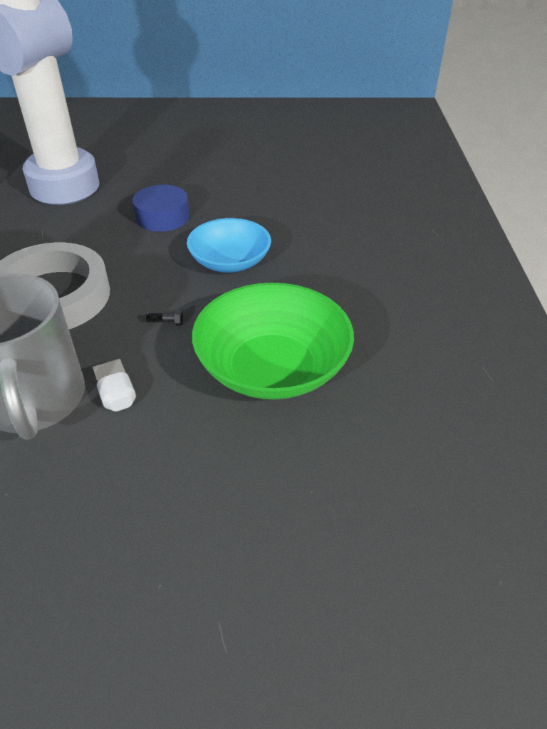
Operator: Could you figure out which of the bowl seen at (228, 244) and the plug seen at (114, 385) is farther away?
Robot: the bowl
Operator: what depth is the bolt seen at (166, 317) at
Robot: 0.517 metres
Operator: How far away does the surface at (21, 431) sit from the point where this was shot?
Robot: 0.386 metres
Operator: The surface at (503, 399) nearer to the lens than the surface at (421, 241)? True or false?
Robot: true
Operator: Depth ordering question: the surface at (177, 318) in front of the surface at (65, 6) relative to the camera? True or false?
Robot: true
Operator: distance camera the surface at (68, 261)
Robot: 0.567 metres
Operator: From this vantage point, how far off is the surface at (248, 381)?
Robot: 0.471 metres
